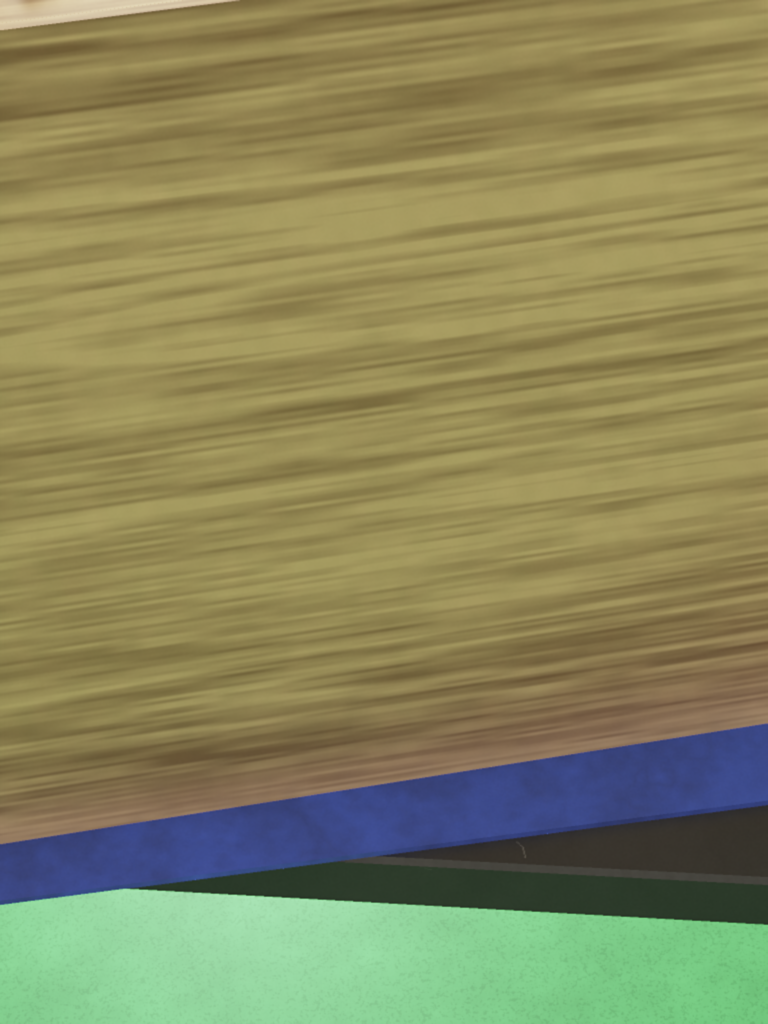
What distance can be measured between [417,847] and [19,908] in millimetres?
896

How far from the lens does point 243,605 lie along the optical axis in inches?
28.60

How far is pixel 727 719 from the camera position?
0.81 metres

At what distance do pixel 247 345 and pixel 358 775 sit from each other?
0.21 m

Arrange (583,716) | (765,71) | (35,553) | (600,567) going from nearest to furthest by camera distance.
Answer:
(765,71)
(35,553)
(600,567)
(583,716)

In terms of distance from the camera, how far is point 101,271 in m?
0.63

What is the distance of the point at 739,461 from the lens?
0.72m

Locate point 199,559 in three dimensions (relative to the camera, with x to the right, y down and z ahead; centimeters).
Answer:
(-6.2, 1.6, 70.9)

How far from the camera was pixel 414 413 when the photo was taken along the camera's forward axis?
0.68m

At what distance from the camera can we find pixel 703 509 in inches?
28.79

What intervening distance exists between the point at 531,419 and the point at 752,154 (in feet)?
0.37

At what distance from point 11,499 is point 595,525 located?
0.653ft

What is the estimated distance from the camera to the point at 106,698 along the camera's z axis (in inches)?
29.35

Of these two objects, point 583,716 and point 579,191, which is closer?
point 579,191

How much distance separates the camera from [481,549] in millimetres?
727

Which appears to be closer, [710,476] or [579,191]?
[579,191]

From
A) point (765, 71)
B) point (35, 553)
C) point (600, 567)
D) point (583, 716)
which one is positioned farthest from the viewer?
point (583, 716)

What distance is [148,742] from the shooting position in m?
0.76

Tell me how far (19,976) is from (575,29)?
112.1cm

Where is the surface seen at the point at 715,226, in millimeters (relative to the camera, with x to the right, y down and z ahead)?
(102, -88, 652)

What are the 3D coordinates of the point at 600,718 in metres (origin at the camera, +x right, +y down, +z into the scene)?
(0.081, 0.078, 0.795)

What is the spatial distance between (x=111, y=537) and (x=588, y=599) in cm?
17.3
